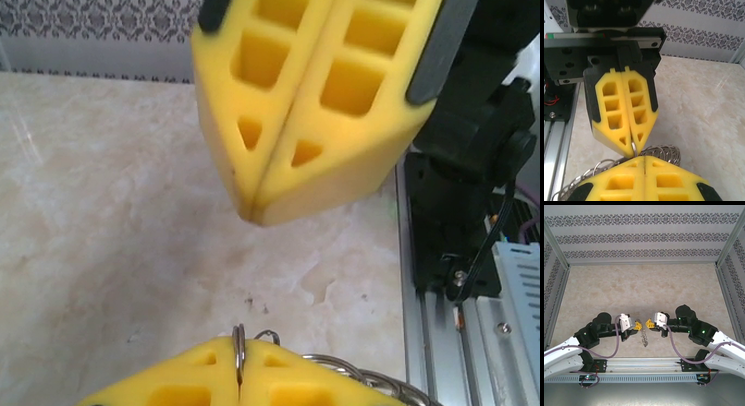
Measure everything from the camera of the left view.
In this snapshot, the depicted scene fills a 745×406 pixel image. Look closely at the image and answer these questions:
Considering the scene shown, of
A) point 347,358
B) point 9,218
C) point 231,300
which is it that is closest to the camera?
point 347,358

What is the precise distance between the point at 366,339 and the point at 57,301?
26.9 cm

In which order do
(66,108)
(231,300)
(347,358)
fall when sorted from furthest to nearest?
(66,108) > (231,300) > (347,358)

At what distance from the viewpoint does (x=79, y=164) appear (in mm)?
519

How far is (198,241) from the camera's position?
0.42m

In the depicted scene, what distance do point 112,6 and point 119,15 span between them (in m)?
0.02

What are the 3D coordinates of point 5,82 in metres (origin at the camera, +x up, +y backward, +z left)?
(0.204, -0.689, 0.449)

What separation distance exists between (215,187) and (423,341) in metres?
0.26

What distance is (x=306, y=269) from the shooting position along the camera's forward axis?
1.314ft

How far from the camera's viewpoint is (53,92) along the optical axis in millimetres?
657

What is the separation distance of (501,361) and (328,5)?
1.116 feet

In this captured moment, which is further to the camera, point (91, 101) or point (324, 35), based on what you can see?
point (91, 101)

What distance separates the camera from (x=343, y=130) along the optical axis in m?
0.08

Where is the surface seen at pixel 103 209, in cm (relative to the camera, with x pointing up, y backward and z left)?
(-0.7, -45.9, 18.4)

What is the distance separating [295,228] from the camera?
0.44 meters

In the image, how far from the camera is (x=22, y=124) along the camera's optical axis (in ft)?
1.93

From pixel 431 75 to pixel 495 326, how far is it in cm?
33.7

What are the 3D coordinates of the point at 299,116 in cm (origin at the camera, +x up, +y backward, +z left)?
(1.7, -8.3, -0.6)

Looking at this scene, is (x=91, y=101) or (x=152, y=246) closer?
(x=152, y=246)

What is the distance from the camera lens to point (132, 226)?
43.9cm

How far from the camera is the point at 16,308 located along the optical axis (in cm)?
36.2

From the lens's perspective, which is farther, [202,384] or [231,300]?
[231,300]

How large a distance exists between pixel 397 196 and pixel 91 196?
34.1 cm
